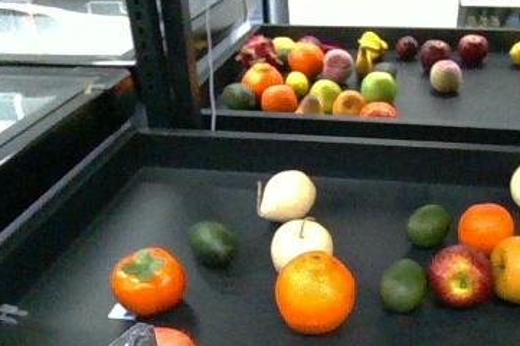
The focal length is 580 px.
Question: Compared with the spot now at the image centre, does the red apple slip out of the picture earlier or later when the camera turns right?
Answer: Later

Question: Splitting the photo down the middle, which half would be wrong to throw away if the red apple is needed, left or right?
Answer: Right

